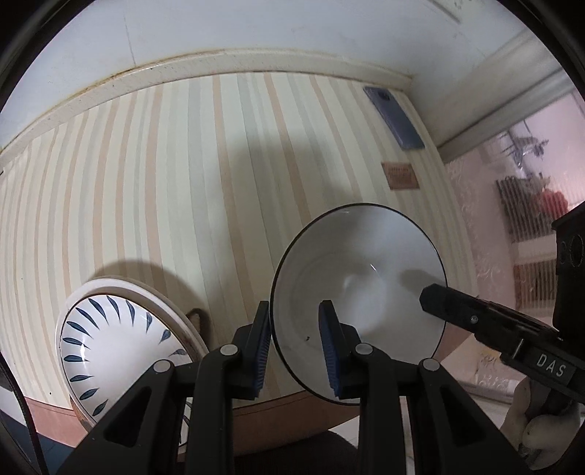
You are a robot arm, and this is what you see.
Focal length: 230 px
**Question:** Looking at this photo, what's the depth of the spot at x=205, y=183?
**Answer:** approx. 24.0 centimeters

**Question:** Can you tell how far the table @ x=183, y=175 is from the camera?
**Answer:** approx. 23.4 centimeters

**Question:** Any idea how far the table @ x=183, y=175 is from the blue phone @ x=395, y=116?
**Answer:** approx. 38.0 centimeters

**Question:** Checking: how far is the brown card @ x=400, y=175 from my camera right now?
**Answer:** approx. 32.1 centimeters

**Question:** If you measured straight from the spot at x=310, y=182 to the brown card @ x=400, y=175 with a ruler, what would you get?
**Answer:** approx. 16.2 centimeters

